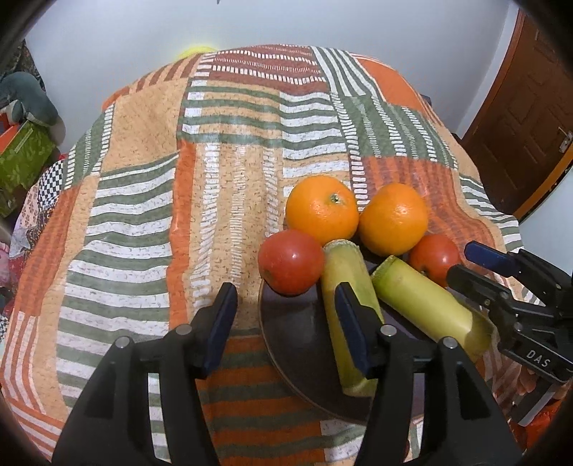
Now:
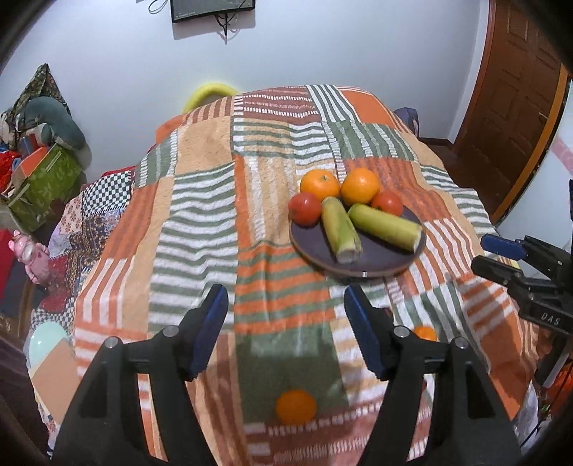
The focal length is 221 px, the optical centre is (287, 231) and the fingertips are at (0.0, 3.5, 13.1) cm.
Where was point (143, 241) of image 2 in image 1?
[51, 289]
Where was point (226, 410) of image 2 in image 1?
out of view
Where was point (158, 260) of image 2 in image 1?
[61, 335]
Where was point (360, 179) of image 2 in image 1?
[397, 207]
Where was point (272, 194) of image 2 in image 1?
[235, 218]
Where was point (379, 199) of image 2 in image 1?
[426, 249]
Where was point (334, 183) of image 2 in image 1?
[350, 209]
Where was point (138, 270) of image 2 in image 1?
[42, 346]
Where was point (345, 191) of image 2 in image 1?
[369, 227]
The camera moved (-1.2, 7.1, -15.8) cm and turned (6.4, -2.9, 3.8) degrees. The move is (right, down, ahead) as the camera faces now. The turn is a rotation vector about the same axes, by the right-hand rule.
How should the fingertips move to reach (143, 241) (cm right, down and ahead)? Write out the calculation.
Same point in image 1: (51, 289)
Lens distortion: too large to triangulate
Depth: about 26.6 cm
Right of the camera: about -20.5 cm
Down from the camera: about 1.4 cm
Offset = (right, down, depth) - fingertips = (-20.5, 1.4, 26.6) - (0.0, 3.5, 13.1) = (-20.5, -2.1, 13.5) cm
Between the fingers? no
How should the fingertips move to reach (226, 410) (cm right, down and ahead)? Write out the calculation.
Same point in image 1: out of view, so can't triangulate
Depth: about 14.7 cm
Right of the camera: about -5.6 cm
Down from the camera: about 16.5 cm
Offset = (right, down, depth) - fingertips = (-5.6, 16.5, 14.7) - (0.0, 3.5, 13.1) = (-5.6, 13.0, 1.6) cm
Between the fingers? no
